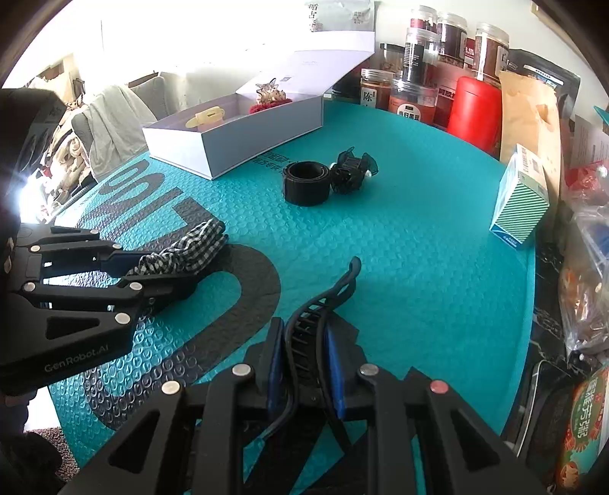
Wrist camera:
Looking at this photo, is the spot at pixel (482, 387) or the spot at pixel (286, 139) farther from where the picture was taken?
The farther one is the spot at pixel (286, 139).
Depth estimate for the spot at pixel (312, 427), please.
Approximately 0.087m.
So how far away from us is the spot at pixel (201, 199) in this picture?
About 0.213m from the camera.
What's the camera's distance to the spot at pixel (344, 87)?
Maybe 0.356m.
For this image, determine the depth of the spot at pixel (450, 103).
Estimated at 0.281m.
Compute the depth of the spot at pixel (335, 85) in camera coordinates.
0.362m.
